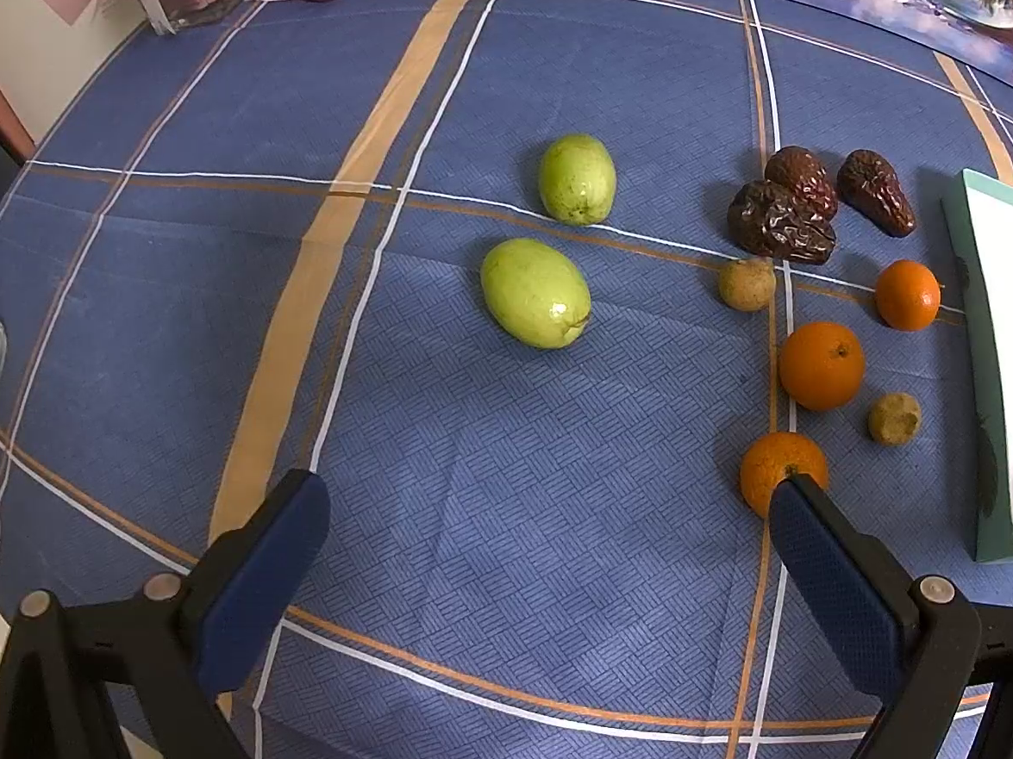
Input: What width must the gripper clear to close on the green fruit at (533, 285) (millimetres)?
Output: ~50 mm.
Input: Find the distance between the green fruit at (533, 285) and the camera. (in millimetres)
Output: ~209 mm.
Input: Give me the range from the camera to the cloth at (547, 619). (in millimetres)
Output: ~180 mm.
Input: How far is the cloth at (547, 619) located from the green fruit at (533, 285) (millimetres)?
Output: ~132 mm.
